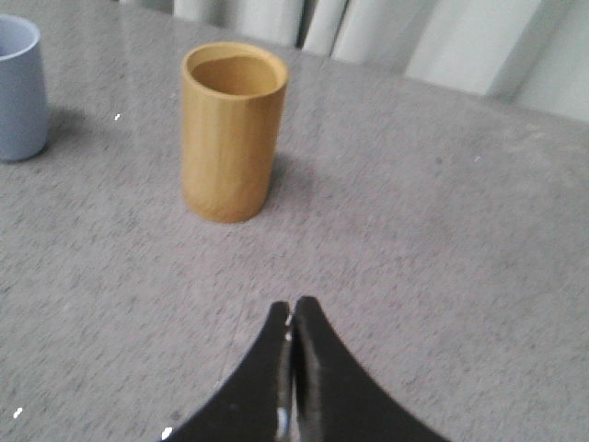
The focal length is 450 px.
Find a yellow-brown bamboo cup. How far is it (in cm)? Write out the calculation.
Pixel: (234, 82)
Endpoints: (234, 42), (234, 221)
Size in pixels = 221 - 42 = 179 px
Actual size ≈ 14.9 cm
Depth = focal length × actual size / size in pixels = 450 × 14.9 / 179 = 37.5 cm
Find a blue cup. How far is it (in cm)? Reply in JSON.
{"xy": [23, 100], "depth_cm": 37.4}
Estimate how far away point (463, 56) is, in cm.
63.9
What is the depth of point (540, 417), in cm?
32.3
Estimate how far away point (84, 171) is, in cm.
42.1
